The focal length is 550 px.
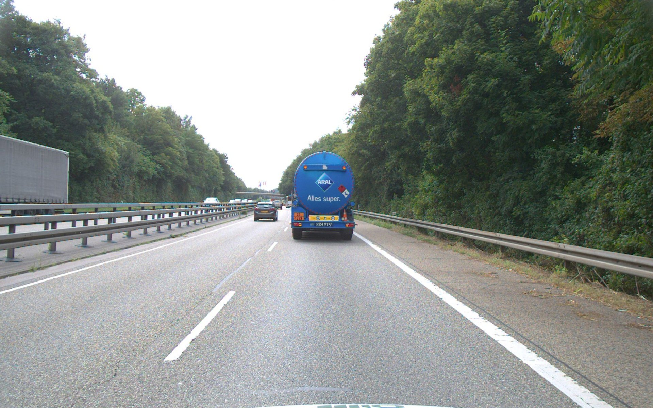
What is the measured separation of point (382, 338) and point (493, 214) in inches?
736

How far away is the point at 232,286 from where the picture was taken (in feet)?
32.8

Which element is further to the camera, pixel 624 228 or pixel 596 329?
pixel 624 228

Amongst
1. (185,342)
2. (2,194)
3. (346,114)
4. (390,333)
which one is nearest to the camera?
(185,342)

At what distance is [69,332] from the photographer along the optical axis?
641 cm

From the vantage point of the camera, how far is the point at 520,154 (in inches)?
815

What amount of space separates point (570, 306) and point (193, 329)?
571 cm

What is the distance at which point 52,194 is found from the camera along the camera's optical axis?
31.2 meters

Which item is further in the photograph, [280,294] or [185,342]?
[280,294]

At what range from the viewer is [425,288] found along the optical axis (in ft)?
33.1

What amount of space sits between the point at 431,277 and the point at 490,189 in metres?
13.7

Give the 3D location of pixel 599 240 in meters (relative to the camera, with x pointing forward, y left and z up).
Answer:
(13.70, -6.68, -0.95)

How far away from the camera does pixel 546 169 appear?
19297 mm

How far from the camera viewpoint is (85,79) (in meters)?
56.3

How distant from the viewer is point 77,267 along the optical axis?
1245 cm

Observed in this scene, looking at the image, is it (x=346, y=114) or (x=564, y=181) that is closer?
(x=564, y=181)

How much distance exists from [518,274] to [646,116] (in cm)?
499

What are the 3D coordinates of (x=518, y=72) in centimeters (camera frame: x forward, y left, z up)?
(1956, -666, 435)

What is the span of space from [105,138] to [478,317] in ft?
202

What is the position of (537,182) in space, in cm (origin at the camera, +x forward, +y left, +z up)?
(1981, -743, 64)

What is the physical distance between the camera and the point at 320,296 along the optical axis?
897 cm

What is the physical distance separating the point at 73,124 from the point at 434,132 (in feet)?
128

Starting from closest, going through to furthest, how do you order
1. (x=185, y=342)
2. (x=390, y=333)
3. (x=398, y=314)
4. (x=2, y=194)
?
(x=185, y=342)
(x=390, y=333)
(x=398, y=314)
(x=2, y=194)
